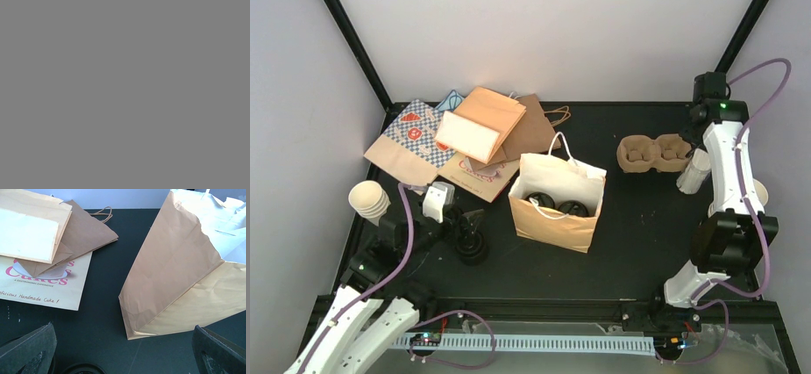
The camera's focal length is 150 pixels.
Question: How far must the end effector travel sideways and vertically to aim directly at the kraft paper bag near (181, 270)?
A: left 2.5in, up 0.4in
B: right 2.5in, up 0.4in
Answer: B: right 2.5in, up 0.4in

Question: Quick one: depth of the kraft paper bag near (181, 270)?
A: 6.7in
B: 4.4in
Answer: A: 6.7in

